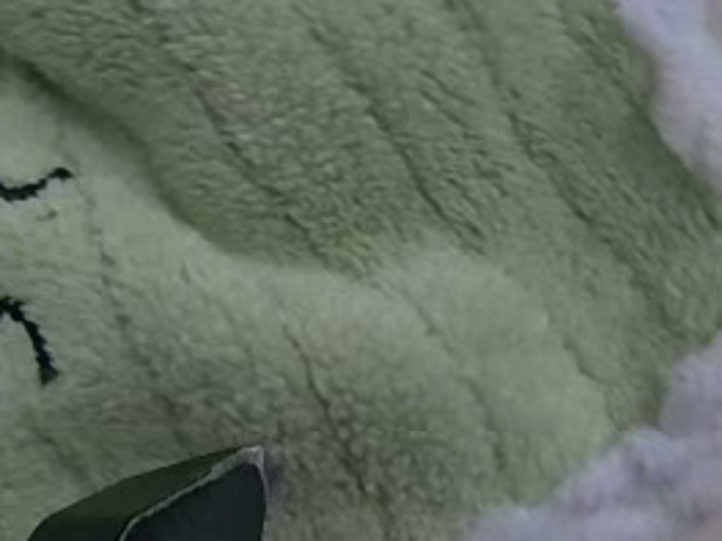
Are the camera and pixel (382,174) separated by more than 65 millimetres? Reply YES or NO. YES.
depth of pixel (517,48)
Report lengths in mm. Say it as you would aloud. One hundred four millimetres.
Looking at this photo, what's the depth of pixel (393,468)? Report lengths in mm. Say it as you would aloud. Ninety-eight millimetres.
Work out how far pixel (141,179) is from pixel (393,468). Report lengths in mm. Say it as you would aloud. Thirty-five millimetres.
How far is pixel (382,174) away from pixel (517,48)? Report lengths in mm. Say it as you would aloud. Eighteen millimetres.
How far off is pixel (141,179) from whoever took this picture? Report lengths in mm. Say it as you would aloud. One hundred six millimetres.
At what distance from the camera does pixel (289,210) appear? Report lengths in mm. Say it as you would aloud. One hundred two millimetres.
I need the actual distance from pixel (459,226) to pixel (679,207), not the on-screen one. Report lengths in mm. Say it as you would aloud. Twenty-one millimetres.
